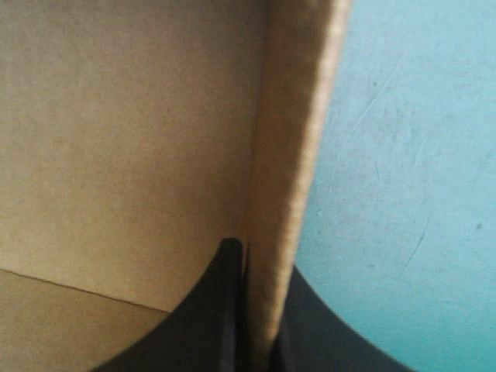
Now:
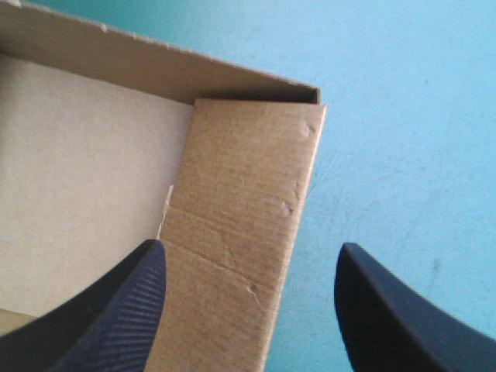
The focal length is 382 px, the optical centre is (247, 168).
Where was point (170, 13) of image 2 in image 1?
out of view
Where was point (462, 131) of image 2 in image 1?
out of view
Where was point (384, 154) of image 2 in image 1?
[462, 56]
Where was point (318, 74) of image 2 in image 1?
out of view
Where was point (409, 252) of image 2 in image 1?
[490, 174]
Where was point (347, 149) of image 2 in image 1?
[415, 52]
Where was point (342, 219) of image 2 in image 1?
[408, 137]
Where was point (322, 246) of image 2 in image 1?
[382, 169]
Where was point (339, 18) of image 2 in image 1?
out of view
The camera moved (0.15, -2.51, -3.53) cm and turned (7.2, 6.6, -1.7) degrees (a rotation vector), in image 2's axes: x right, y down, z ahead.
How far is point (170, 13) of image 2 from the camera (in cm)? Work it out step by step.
Match in image 1: out of view, so can't triangulate
Estimated depth ~ 29.4 cm
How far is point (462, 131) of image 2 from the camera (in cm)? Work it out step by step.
Match in image 1: out of view, so can't triangulate
Estimated depth ~ 31.3 cm
